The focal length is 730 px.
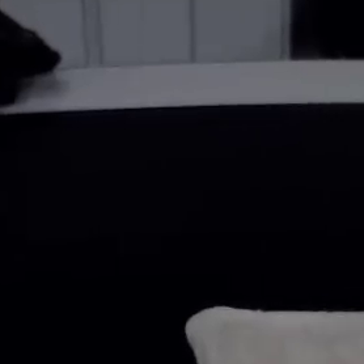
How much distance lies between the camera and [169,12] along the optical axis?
3521 millimetres

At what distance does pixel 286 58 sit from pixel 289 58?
0.023 metres

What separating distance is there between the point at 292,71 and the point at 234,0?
2538 mm

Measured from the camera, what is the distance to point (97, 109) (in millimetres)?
916

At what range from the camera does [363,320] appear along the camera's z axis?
46.6 cm

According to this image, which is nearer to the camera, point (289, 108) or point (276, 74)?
point (289, 108)

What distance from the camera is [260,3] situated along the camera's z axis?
138.45 inches

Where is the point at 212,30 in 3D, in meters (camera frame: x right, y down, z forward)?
(0.160, -0.762, 3.572)

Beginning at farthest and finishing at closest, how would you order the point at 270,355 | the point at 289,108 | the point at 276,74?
the point at 276,74, the point at 289,108, the point at 270,355

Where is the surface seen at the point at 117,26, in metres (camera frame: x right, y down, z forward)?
(-0.318, -0.778, 3.541)

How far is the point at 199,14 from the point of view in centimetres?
353.2

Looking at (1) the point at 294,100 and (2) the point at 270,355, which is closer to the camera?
(2) the point at 270,355

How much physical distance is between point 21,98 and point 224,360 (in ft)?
2.113

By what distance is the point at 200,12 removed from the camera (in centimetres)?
352.9

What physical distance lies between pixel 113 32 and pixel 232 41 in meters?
0.603

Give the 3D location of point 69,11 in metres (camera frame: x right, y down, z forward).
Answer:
(-0.550, -0.855, 3.486)

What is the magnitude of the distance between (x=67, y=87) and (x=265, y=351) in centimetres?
67.3

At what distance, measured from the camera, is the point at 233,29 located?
357.3 cm

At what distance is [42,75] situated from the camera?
3.578 feet

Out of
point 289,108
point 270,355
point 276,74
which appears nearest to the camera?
point 270,355

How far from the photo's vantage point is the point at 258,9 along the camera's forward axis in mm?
3529
